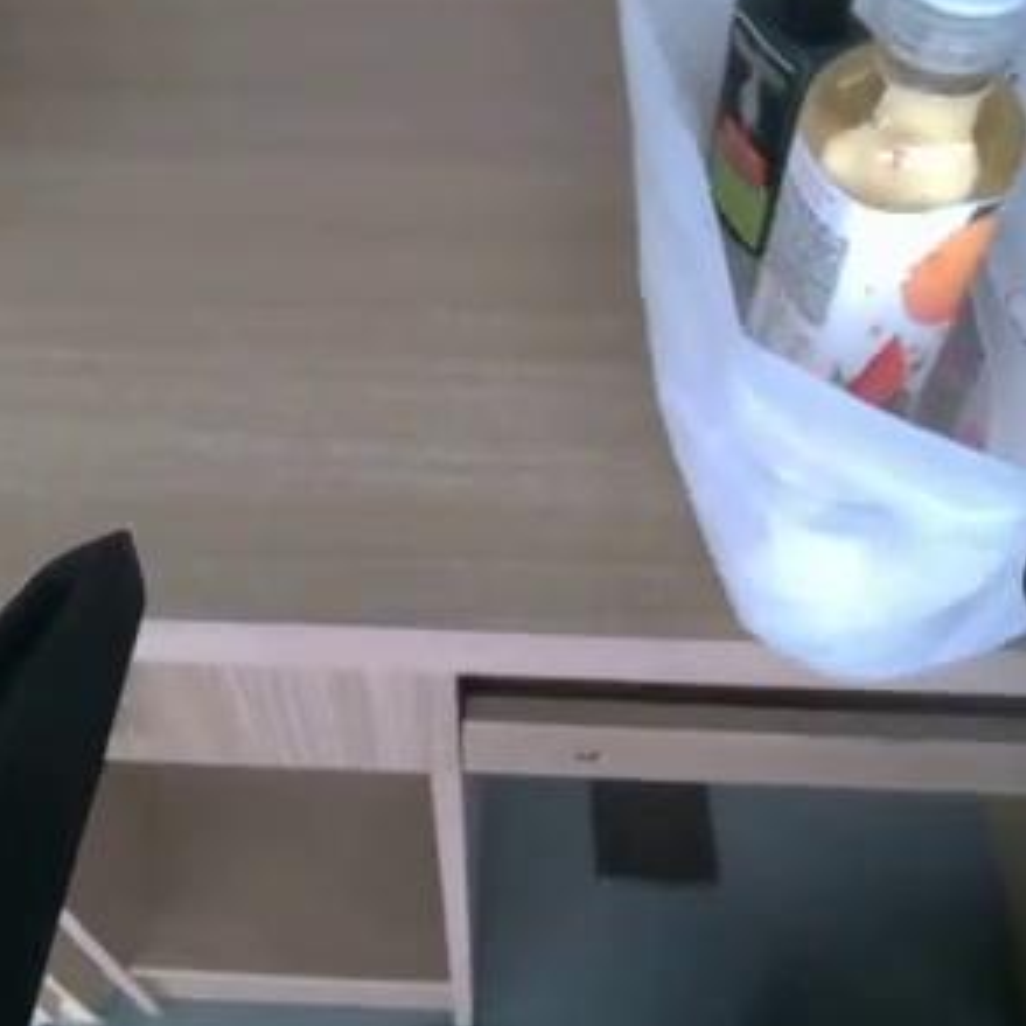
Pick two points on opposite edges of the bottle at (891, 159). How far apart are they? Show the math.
Physical size ≈ 6.5 cm
Endpoints: (799, 122), (997, 203)
Size in pixels = sqrt((997 - 799)^2 + (203 - 122)^2) = 214 px
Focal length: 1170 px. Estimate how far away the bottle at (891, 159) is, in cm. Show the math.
Depth = focal length * physical size / size in pixels = 1170 * 6.5 / 214 = 35.5 cm
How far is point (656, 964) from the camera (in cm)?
105.4
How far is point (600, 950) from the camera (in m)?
1.062
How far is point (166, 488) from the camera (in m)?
0.444
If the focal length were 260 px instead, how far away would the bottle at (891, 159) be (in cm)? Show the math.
Depth = focal length * physical size / size in pixels = 260 * 6.5 / 214 = 7.9 cm
